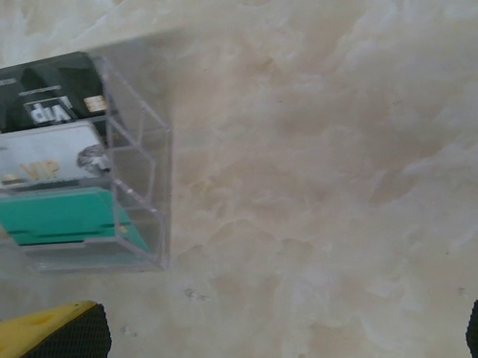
- tool tip to the teal credit card: 178 mm.
